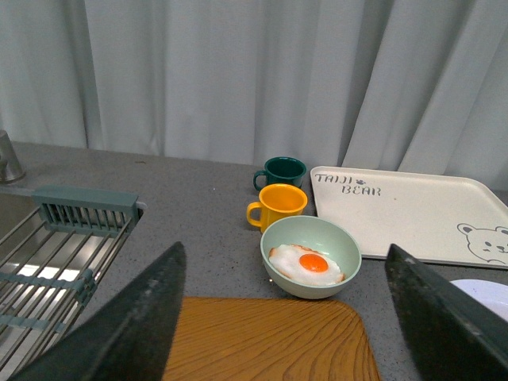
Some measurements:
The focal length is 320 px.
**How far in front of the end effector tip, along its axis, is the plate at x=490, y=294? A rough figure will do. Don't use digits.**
Twenty-one centimetres.

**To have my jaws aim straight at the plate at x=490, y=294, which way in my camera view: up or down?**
Down.

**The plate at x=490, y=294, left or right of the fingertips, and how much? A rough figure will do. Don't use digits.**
Right by thirty centimetres.

